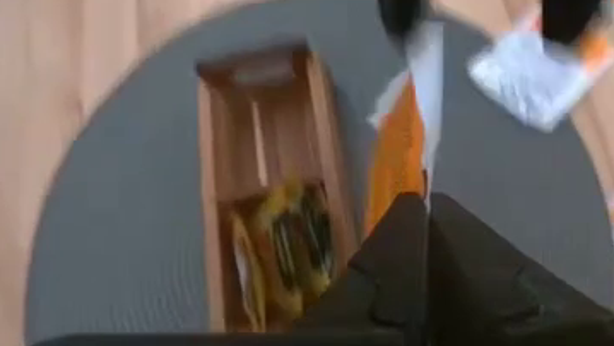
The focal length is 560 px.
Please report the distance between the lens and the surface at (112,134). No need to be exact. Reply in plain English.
Around 416 millimetres.

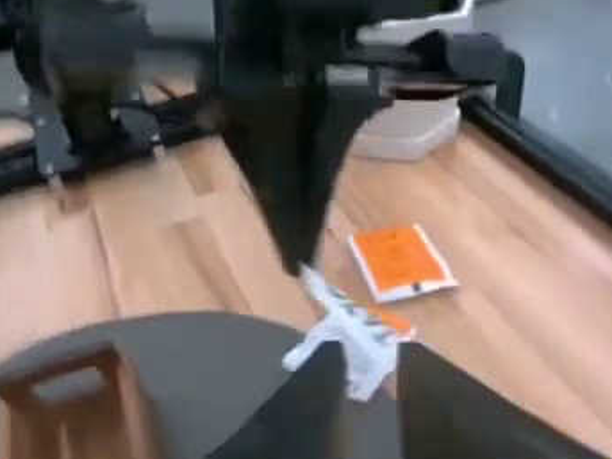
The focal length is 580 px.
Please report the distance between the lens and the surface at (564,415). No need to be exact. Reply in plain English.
Around 343 millimetres.

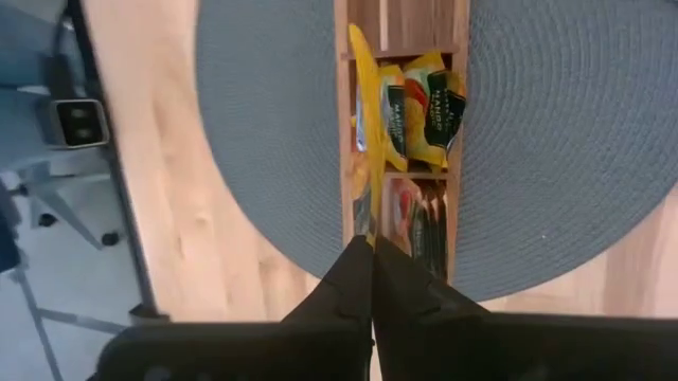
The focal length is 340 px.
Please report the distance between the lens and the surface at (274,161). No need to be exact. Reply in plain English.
Around 308 millimetres.

